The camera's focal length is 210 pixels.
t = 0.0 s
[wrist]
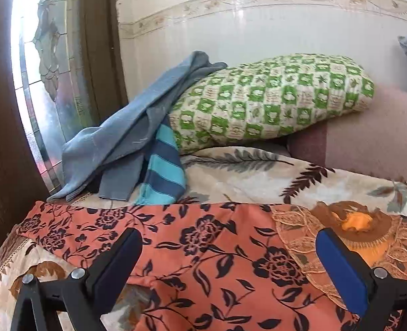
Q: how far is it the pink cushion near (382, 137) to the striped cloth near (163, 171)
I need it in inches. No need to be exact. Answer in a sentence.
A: That's roughly 21 inches.
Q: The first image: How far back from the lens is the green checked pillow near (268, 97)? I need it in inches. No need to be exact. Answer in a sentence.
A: Its depth is about 17 inches.
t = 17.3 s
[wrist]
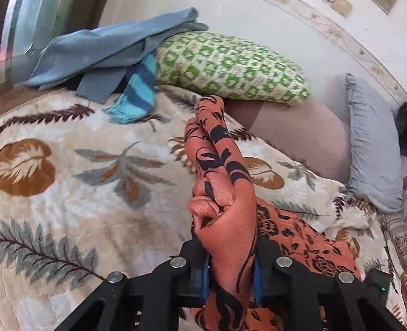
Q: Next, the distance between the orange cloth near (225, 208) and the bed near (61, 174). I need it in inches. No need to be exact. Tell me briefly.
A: About 11 inches apart.
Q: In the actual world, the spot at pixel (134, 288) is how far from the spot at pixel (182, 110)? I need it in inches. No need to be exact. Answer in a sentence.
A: I'd say 21 inches.
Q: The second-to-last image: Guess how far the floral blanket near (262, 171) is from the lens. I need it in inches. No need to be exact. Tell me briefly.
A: 17 inches or so.
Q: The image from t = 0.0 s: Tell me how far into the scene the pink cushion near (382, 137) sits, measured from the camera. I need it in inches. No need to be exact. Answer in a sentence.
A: The depth is 14 inches.
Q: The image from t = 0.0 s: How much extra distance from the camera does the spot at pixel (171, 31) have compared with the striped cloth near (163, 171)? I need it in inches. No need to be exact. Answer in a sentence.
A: That's about 16 inches.
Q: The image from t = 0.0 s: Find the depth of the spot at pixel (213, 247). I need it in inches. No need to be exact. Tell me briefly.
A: Estimated at 10 inches.
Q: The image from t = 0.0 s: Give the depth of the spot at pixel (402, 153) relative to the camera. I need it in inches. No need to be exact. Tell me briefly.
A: 13 inches or so.
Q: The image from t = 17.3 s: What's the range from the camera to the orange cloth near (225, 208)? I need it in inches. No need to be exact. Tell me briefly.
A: 4 inches or so.
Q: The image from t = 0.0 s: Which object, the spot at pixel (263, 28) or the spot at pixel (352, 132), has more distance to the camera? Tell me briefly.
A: the spot at pixel (263, 28)
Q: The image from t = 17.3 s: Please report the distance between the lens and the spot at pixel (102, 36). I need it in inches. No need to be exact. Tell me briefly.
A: Looks like 15 inches.
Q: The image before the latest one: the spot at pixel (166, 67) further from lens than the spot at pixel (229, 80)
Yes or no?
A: yes
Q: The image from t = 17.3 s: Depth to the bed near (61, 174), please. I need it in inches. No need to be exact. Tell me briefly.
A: Around 10 inches.
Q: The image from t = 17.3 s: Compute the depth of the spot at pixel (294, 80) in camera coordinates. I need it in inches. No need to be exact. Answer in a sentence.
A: The spot at pixel (294, 80) sits about 23 inches away.
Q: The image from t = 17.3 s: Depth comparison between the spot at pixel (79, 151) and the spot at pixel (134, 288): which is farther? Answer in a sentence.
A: The spot at pixel (79, 151) is more distant.
